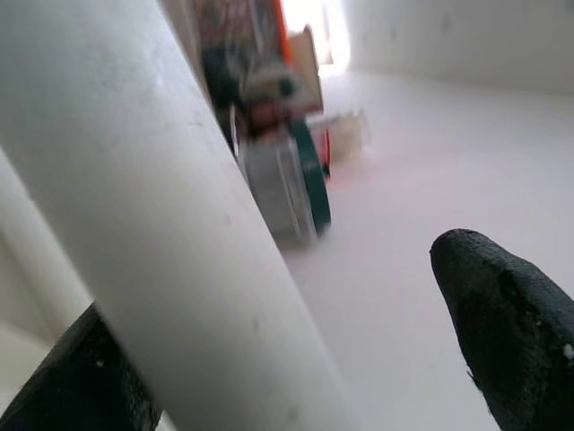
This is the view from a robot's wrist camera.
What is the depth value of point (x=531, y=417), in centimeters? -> 6.3
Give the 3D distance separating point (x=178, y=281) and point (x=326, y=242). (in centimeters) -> 90.2
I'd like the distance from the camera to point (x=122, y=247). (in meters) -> 0.066
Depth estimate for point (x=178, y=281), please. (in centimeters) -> 6.7
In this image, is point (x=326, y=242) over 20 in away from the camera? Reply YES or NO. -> YES.
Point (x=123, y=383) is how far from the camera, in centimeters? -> 6.6
